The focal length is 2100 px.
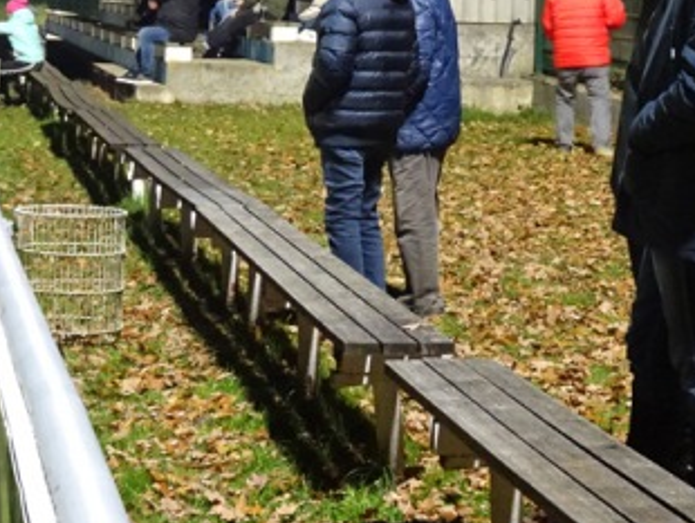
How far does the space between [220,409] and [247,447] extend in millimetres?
625

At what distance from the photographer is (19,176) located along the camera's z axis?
15869 mm

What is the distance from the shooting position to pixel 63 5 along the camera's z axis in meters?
41.8

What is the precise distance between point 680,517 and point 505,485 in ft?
2.69

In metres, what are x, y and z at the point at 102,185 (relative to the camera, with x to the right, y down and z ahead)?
(-1.76, -0.55, 15.22)

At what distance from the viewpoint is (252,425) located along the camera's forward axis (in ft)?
25.2

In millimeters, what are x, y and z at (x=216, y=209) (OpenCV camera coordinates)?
(-638, -252, 10285)

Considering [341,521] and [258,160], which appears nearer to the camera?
[341,521]

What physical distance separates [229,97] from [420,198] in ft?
43.4

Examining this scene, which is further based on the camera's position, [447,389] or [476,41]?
[476,41]

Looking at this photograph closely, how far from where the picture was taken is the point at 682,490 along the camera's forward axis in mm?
5001

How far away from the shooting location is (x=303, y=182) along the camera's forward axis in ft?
49.3

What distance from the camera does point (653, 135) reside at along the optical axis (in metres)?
5.27

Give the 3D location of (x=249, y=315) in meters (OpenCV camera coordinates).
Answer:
(-0.42, 0.23, 9.17)

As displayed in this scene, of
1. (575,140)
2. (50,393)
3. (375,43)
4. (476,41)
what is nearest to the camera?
(50,393)

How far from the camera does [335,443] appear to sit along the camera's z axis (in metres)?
7.36

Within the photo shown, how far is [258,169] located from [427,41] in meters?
6.86

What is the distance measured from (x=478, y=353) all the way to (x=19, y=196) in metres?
6.43

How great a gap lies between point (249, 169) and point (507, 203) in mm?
2528

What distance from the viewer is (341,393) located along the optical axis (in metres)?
8.05

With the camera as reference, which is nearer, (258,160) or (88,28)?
(258,160)

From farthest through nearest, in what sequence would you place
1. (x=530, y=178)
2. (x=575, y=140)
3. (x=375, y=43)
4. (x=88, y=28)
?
(x=88, y=28) > (x=575, y=140) > (x=530, y=178) > (x=375, y=43)

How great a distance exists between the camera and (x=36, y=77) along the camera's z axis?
70.9 ft
